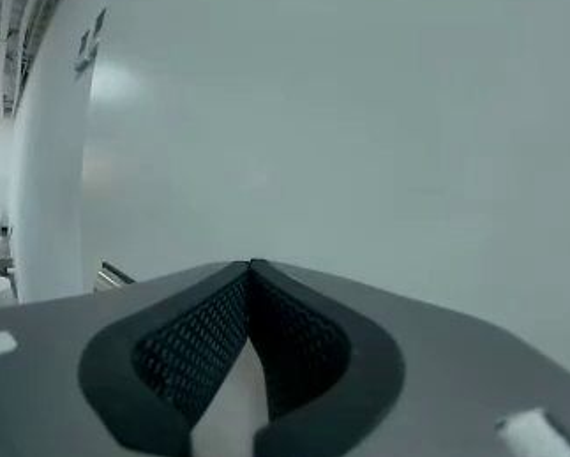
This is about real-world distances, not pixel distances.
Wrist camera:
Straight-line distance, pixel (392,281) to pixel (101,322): 8.4 cm.
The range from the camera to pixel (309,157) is 9.1 cm.
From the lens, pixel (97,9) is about 34.2 cm away.
